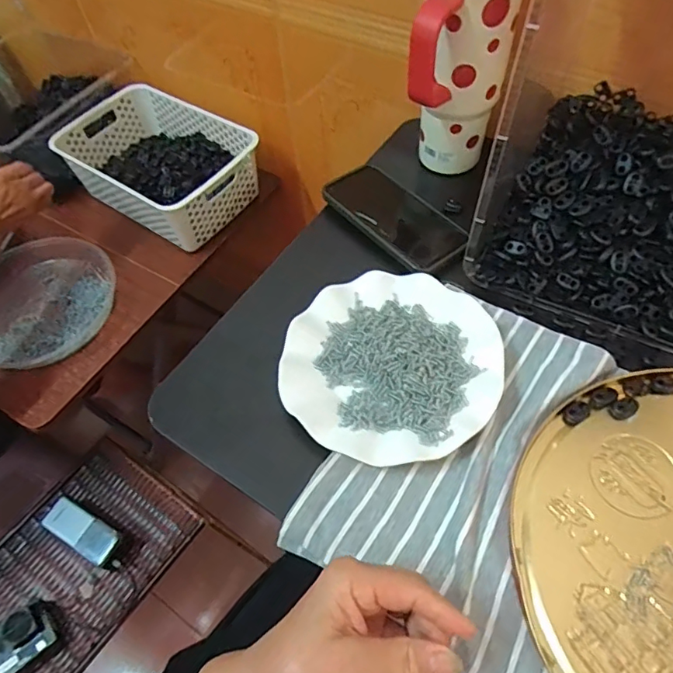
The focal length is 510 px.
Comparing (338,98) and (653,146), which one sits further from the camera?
(338,98)

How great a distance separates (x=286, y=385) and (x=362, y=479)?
0.099 metres

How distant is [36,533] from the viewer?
0.832 meters

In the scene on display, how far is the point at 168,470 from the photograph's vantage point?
112.9cm

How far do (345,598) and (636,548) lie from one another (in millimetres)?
221

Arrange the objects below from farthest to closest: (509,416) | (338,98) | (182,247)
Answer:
(182,247) > (338,98) > (509,416)

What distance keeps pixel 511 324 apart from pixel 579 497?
15.7cm

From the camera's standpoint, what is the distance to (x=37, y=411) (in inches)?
28.16

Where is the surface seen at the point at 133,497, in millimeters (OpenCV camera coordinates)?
(-339, 268, 854)

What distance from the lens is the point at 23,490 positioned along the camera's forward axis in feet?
3.960

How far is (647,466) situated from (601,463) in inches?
1.31

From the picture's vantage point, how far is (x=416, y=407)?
41.9 cm

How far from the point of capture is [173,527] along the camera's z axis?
0.817 m

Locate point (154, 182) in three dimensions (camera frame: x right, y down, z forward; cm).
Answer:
(-30.2, -25.6, 84.9)

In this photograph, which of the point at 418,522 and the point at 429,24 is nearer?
the point at 418,522

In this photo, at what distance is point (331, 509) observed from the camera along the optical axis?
1.296 feet

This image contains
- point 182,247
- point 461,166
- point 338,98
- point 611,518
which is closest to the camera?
point 611,518

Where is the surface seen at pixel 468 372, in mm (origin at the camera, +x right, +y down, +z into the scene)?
(112, 30, 435)

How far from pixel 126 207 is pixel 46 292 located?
0.183 metres

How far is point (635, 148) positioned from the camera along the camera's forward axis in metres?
0.461

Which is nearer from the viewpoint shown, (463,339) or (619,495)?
(619,495)

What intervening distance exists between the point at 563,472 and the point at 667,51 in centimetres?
37.7

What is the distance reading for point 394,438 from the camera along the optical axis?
0.406m
